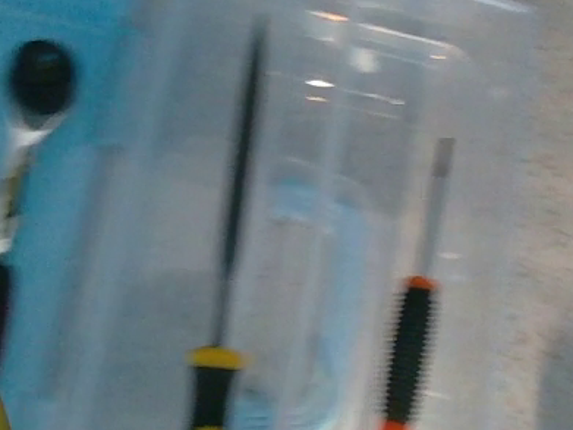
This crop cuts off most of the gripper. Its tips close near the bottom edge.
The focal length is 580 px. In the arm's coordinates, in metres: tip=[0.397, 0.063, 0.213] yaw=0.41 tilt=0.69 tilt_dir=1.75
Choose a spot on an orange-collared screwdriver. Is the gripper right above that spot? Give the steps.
Orange-collared screwdriver: at (419, 298)
Where the gripper would land: (240, 376)
Error right in the picture ≈ 0.059 m
Error up in the picture ≈ 0.022 m
Picture right, in the arm's axes = (cos(yaw), sin(yaw)) = (cos(0.41), sin(0.41)) = (0.917, 0.399)
Picture up, in the arm's axes = (-sin(yaw), cos(yaw)) = (-0.399, 0.917)
Move = error right × picture right + error up × picture up = 0.059 × (0.917, 0.399) + 0.022 × (-0.399, 0.917) = (0.045, 0.044) m
Goal = tip + move = (0.397, 0.063) + (0.045, 0.044) = (0.442, 0.107) m
Length of the move = √(0.045² + 0.044²) = 0.063 m
Lined up (within 0.02 m)? 0.063 ≥ 0.02, so no
